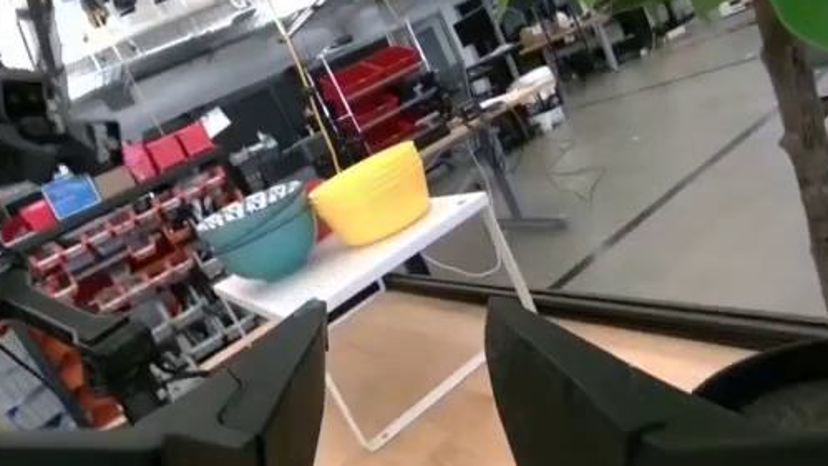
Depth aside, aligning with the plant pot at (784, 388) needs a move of 0.16 metres right and 0.08 metres down.
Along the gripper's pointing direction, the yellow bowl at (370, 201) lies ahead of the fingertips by 0.38 metres.
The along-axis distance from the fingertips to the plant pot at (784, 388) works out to 0.08 metres.
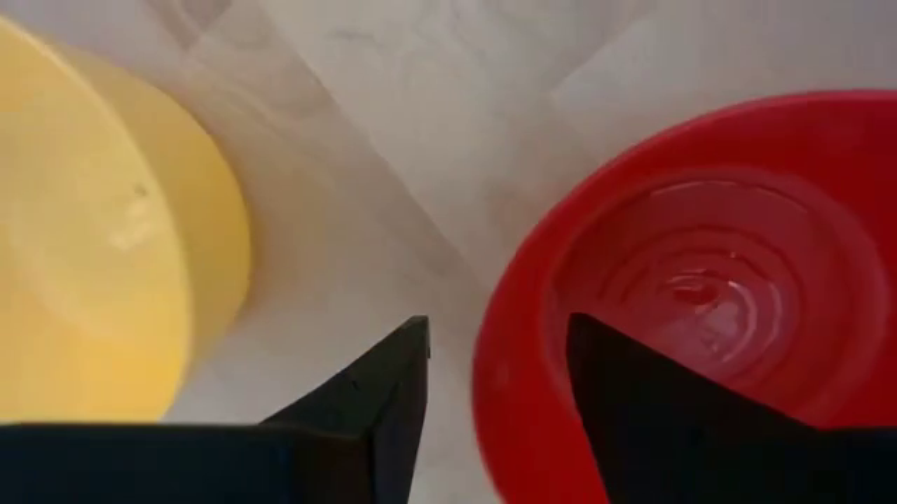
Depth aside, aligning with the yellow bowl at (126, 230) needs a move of 0.12 metres left and 0.01 metres up.
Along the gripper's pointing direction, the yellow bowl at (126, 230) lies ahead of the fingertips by 0.05 metres.
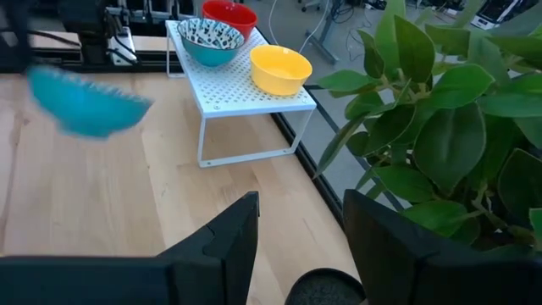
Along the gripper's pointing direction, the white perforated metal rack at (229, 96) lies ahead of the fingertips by 0.38 metres.
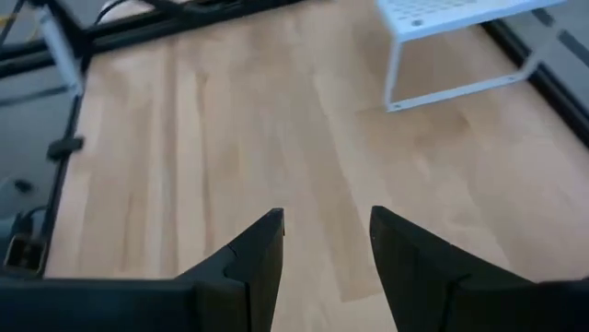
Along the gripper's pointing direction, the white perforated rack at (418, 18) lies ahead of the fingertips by 0.27 metres.
